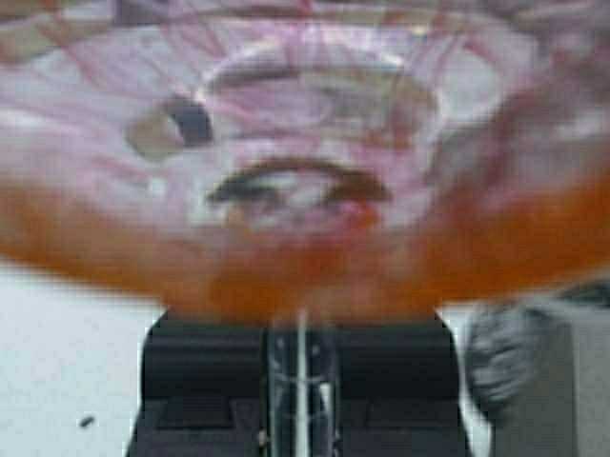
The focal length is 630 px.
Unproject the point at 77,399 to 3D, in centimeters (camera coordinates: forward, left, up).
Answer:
(44.4, 15.9, -10.6)

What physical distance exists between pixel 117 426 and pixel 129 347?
8.4 centimetres

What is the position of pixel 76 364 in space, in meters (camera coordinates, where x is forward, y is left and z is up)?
(0.477, 0.172, -0.088)

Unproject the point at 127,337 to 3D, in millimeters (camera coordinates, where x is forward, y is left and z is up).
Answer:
(503, 141, -71)

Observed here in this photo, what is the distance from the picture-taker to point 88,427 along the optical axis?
42.1 centimetres

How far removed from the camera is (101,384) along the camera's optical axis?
457mm

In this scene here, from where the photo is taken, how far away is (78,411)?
43.4 cm

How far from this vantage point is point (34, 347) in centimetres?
49.4

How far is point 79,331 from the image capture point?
1.673 ft

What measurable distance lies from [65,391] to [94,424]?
0.141 ft

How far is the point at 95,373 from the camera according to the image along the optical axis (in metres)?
0.467

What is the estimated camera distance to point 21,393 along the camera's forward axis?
45.1 cm

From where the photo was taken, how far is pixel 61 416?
0.431 metres

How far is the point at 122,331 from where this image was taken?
0.509 m

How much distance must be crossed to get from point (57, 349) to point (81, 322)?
0.036 metres
